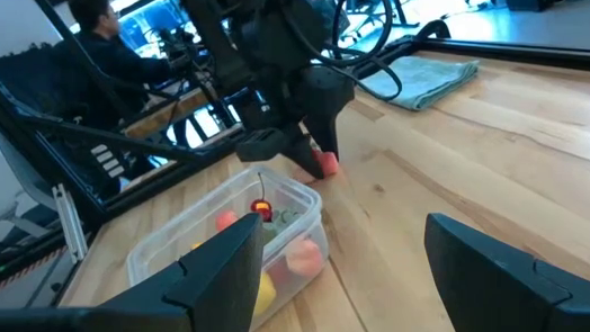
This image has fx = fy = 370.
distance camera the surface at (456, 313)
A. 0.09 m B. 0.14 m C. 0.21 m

A.

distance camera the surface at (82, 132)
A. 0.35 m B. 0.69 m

B.

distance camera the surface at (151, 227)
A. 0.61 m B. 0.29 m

A.

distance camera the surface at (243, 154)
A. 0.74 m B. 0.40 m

B.

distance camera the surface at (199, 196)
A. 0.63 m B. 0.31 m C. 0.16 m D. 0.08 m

A.

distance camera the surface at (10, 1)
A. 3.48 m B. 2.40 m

A.

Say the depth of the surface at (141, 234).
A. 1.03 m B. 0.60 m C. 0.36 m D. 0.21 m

B.

